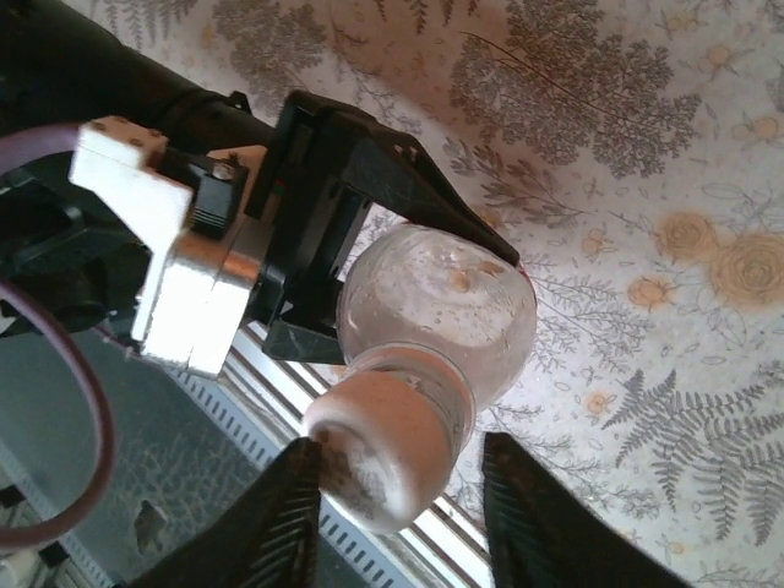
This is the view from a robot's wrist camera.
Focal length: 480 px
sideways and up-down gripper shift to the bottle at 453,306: 1.6 centimeters to the right, 0.4 centimeters up
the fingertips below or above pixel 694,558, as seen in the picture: above
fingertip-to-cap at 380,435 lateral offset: 0.4 centimeters to the left
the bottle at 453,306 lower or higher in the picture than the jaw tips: higher
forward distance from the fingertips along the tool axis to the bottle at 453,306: 5.8 centimeters
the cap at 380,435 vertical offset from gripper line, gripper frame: 0.9 centimeters up
